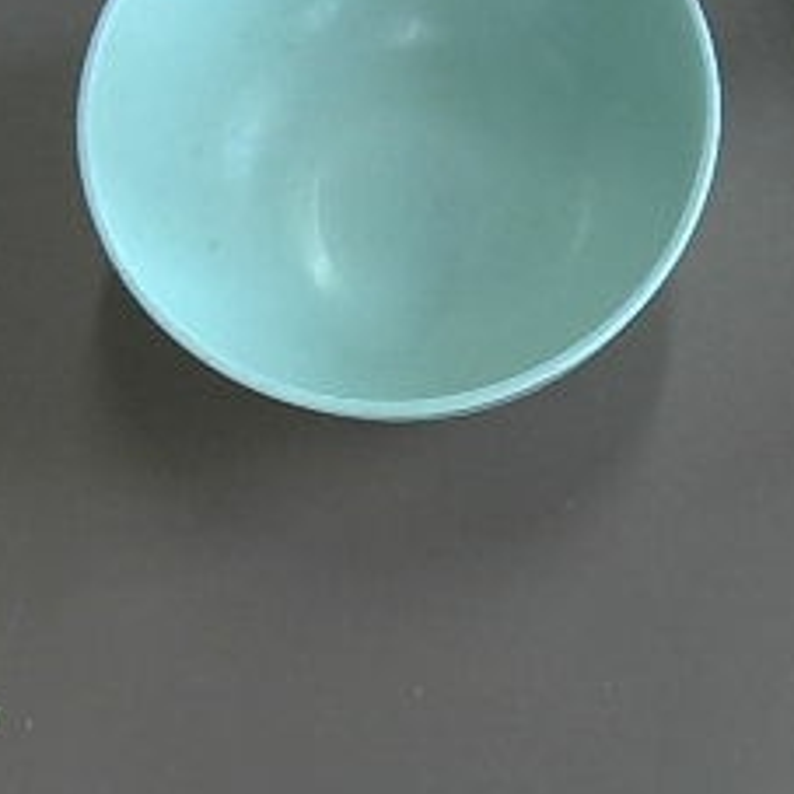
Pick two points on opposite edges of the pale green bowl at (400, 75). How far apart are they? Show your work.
Real size ≈ 13.3 cm
Opposite edges: (78, 120), (718, 120)
Apparent size = 718 - 78 = 640 px
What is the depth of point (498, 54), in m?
0.383
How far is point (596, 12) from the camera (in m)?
0.363
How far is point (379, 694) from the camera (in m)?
0.367
